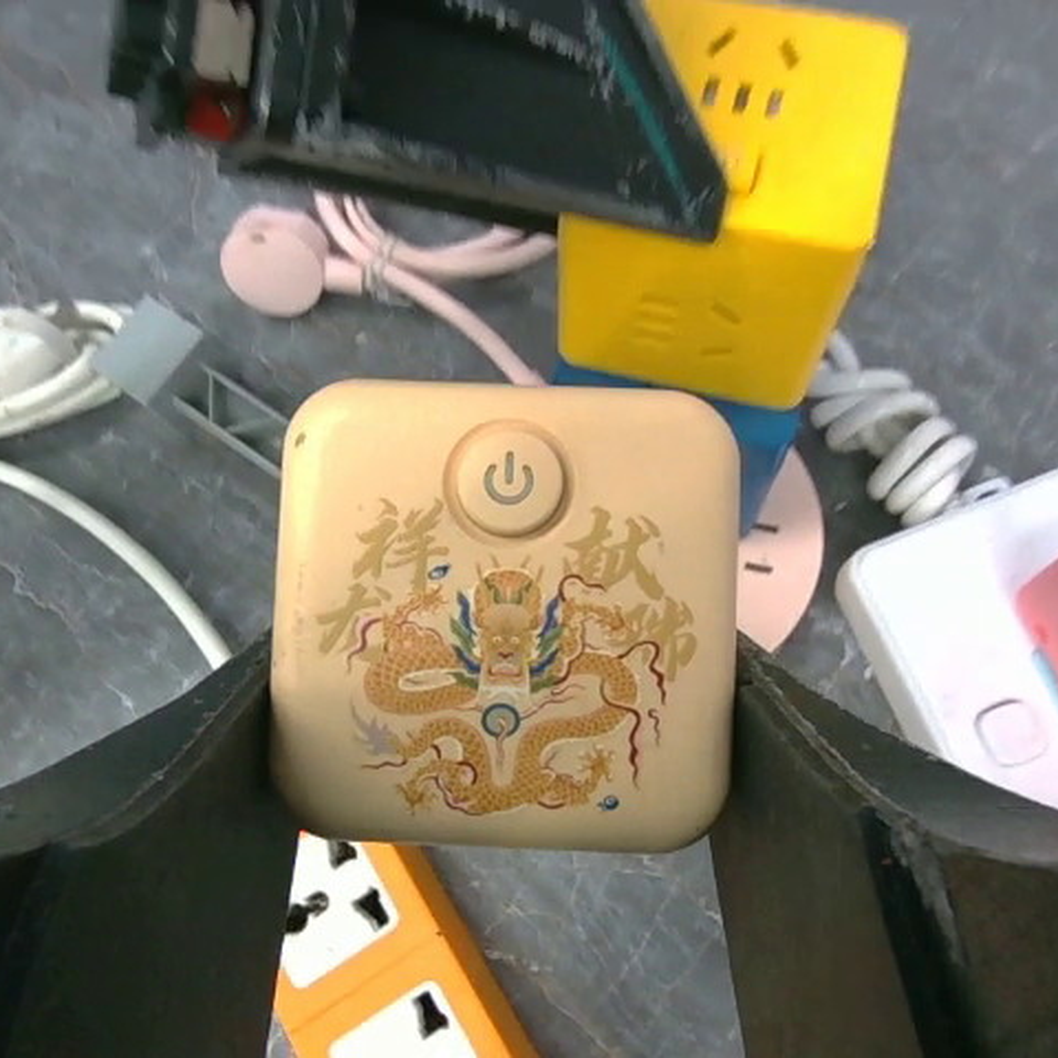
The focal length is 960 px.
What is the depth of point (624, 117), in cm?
15.8
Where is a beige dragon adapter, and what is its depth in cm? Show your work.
Position in the image: (503, 583)
Endpoints: (277, 606), (735, 624)
Size in the image = sqrt((735 - 277)**2 + (624 - 606)**2) = 458 px
True size ~ 5.5 cm
Depth = focal length * true size / size in the image = 960 * 5.5 / 458 = 11.5 cm
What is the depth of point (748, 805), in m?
0.112
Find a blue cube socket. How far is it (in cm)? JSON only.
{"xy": [763, 428], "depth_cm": 21.8}
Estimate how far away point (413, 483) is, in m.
0.115
